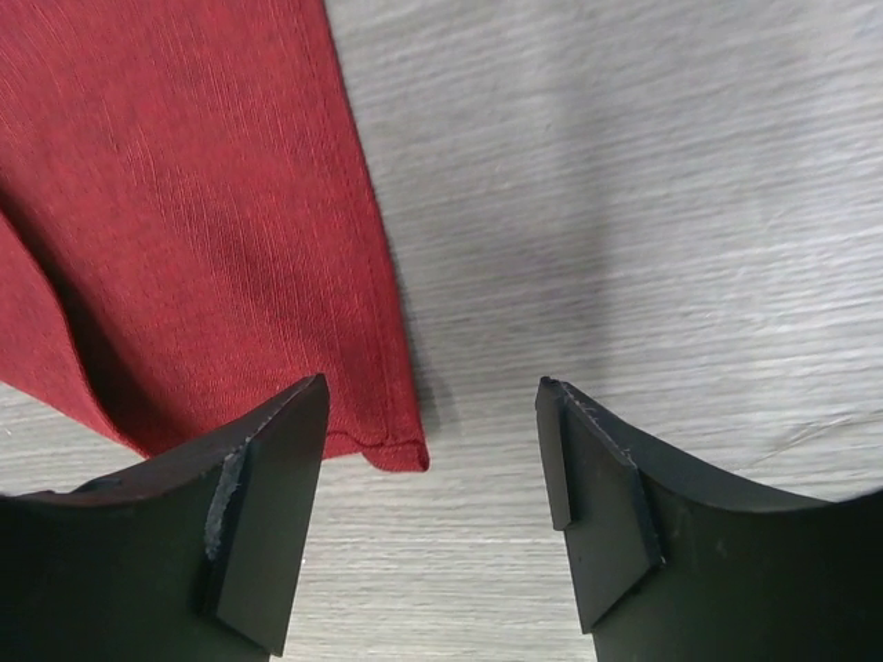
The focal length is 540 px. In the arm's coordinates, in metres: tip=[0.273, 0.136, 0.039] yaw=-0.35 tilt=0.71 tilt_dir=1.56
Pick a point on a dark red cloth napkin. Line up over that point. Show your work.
Dark red cloth napkin: at (195, 255)
Going straight down, the gripper lands at: (457, 370)
Error right in the image ~ -0.092 m
Error up in the image ~ 0.036 m
Image right, in the arm's axes = (cos(yaw), sin(yaw)) = (cos(-0.35), sin(-0.35)) = (0.939, -0.343)
Image up, in the arm's axes = (-sin(yaw), cos(yaw)) = (0.343, 0.939)
Move = error right * image right + error up * image up = -0.092 * (0.939, -0.343) + 0.036 * (0.343, 0.939) = (-0.074, 0.065) m
Target = tip + move = (0.273, 0.136) + (-0.074, 0.065) = (0.199, 0.201) m
Distance to move = sqrt((-0.074)**2 + 0.065**2) = 0.098 m
Lined up before the move (within 0.02 m)? 0.098 >= 0.02, so no
